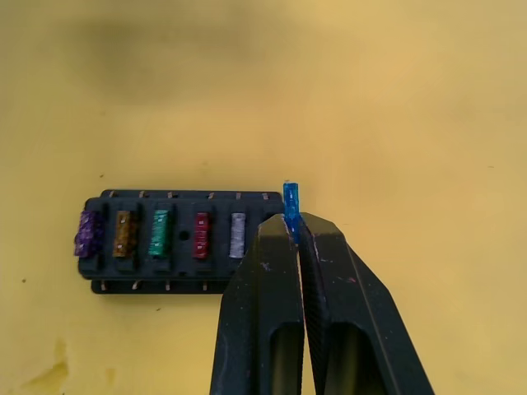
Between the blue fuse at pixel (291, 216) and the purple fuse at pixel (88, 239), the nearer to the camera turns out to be the blue fuse.
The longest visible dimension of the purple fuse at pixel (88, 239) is 2.0 centimeters.
